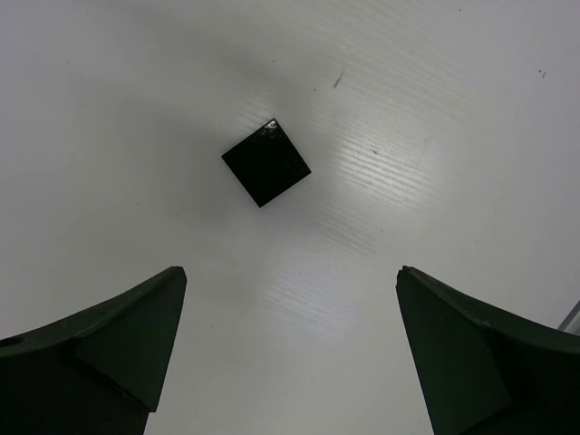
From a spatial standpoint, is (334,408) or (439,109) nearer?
(439,109)

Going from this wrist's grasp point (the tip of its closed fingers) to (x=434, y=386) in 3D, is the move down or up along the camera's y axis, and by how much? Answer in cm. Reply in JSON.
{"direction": "down", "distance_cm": 3.0}

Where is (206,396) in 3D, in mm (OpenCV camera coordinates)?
(-84, 161, 328)

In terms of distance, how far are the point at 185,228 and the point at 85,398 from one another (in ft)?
0.68

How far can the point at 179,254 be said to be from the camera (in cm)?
28.4

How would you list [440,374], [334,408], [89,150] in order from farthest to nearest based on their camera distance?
[334,408] > [89,150] > [440,374]

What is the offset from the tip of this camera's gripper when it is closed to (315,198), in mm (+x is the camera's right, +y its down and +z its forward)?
(17, -39, 124)

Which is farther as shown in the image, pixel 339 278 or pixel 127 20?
pixel 339 278

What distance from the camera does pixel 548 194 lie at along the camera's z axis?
0.27 meters

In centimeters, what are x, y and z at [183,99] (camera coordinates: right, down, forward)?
(-7.9, -8.6, 24.9)

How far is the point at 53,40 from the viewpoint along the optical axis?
9.31 inches

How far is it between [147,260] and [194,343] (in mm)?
84

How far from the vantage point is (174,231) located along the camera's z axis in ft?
0.91

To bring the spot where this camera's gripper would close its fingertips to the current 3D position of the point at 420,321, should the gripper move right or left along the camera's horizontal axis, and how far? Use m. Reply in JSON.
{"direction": "right", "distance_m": 0.045}

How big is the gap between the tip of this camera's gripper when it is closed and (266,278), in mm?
147

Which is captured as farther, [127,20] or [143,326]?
[127,20]

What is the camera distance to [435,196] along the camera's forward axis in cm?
27.4

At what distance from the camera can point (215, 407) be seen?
0.33 meters

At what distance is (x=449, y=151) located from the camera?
26.4 cm

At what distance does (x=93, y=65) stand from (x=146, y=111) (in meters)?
0.04

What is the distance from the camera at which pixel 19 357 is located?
59 mm

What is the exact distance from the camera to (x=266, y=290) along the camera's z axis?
295 millimetres

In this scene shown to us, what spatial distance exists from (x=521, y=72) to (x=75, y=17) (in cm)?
30.6

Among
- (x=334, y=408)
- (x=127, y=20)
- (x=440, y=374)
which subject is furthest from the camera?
(x=334, y=408)

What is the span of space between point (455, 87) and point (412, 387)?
0.854 feet

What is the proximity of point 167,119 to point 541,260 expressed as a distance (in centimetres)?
31.5

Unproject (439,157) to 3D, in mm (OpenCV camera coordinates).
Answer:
(106, -48, 265)
